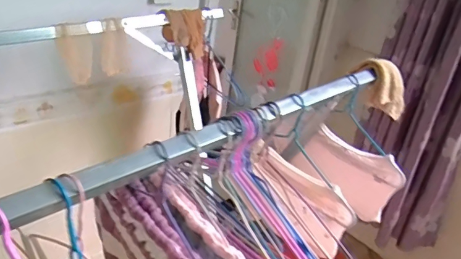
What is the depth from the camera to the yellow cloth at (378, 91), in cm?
90.9
